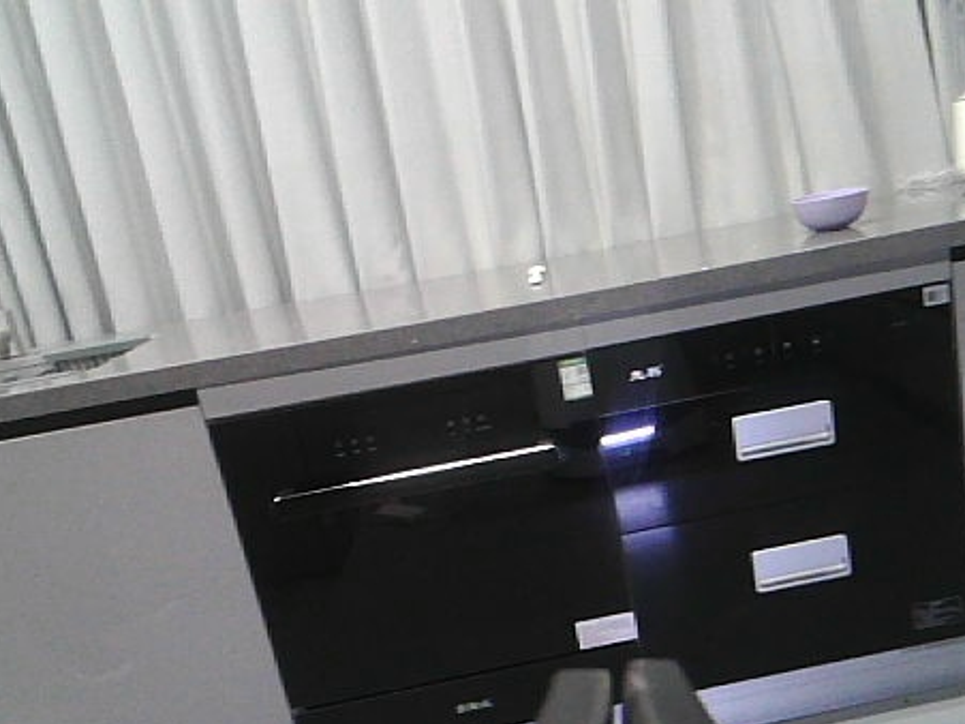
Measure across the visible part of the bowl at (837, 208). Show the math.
Physical size ≈ 11.4 cm
Opposite edges: (796, 216), (866, 204)
Size in pixels = √((866 − 796)² + (216 − 204)²) = 71 px
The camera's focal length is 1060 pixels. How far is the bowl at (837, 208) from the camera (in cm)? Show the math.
Distance = focal length × physical size ÷ size in pixels = 1060 × 11.4 ÷ 71 = 170.2 cm
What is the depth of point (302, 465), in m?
1.623
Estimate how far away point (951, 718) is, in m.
1.800
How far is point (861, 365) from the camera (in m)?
1.681
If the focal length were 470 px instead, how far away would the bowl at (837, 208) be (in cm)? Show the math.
Distance = focal length × physical size ÷ size in pixels = 470 × 11.4 ÷ 71 = 75.5 cm
